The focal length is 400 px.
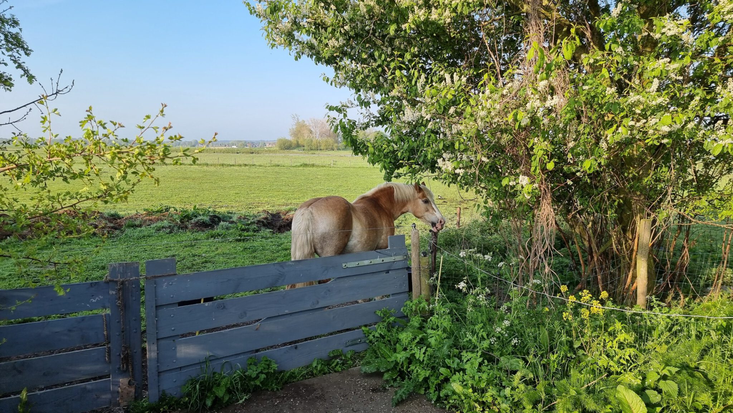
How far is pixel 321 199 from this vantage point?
16.4ft

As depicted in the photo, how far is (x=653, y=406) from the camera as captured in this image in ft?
8.89

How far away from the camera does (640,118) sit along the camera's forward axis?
3.56 metres

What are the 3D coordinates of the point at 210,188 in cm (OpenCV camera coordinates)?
(-517, -58, 1345)

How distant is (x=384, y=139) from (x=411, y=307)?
81.8 inches

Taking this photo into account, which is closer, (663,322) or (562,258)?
(663,322)

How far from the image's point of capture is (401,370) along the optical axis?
11.8 feet

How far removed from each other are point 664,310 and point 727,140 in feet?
5.60

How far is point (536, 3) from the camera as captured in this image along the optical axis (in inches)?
167

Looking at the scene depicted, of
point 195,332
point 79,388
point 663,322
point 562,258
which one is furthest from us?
point 562,258

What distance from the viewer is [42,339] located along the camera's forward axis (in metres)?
2.78

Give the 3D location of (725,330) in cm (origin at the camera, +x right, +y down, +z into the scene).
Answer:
(319, 110, 359)

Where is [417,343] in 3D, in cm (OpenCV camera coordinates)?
(46, 125, 369)

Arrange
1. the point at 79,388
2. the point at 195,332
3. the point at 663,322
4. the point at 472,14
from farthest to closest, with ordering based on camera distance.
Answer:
the point at 472,14, the point at 195,332, the point at 663,322, the point at 79,388

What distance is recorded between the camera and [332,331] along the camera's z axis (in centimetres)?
387

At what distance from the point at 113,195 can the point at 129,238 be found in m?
7.12

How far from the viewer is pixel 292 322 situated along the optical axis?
11.9 feet

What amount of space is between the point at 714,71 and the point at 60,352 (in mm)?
6978

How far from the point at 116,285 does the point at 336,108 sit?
3.26 metres

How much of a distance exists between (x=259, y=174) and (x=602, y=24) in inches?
568

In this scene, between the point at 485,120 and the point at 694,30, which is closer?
the point at 485,120

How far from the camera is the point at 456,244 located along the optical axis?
7.58m
